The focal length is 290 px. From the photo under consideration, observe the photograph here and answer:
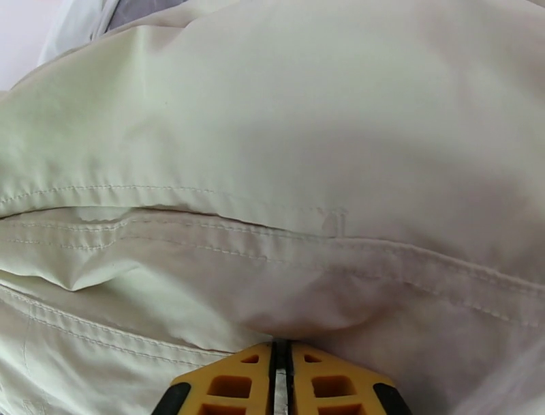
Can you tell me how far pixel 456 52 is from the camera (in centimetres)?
6.3

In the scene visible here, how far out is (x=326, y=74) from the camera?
0.079m

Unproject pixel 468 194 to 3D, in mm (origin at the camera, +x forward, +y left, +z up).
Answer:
(66, -51, 4)

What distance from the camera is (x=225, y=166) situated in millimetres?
94

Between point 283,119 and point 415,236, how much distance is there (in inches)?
2.02

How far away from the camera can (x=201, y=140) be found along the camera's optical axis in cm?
9.6

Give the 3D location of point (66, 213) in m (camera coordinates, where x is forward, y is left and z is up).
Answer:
(0.121, 0.116, -0.002)

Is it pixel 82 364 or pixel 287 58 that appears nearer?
pixel 287 58

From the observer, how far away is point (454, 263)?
0.225ft

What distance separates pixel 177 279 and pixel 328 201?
56 millimetres

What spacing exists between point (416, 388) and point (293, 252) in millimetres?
59

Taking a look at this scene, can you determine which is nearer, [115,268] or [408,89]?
[408,89]

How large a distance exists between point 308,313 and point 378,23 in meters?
0.092

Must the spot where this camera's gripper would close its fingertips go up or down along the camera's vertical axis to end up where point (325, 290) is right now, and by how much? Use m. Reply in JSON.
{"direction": "up", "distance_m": 0.025}

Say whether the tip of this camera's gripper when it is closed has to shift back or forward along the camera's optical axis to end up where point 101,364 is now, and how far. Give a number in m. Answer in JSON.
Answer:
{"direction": "forward", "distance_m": 0.020}

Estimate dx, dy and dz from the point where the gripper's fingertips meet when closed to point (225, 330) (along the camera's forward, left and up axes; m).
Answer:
(0.001, 0.021, 0.008)

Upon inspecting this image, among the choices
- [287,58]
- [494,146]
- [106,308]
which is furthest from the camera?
[106,308]

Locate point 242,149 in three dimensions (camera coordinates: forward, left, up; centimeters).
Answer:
(9.1, 1.2, 1.9)

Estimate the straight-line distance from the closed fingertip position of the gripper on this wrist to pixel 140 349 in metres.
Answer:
0.065

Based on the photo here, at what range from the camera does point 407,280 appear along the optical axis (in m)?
0.075

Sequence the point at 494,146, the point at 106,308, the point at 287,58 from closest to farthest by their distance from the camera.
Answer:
the point at 494,146 < the point at 287,58 < the point at 106,308

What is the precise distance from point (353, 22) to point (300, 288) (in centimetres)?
8.4

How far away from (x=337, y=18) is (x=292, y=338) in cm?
10.4

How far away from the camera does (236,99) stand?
8.9 cm

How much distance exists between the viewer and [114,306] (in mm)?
109

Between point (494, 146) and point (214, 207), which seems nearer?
point (494, 146)

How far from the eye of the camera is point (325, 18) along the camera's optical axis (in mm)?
77
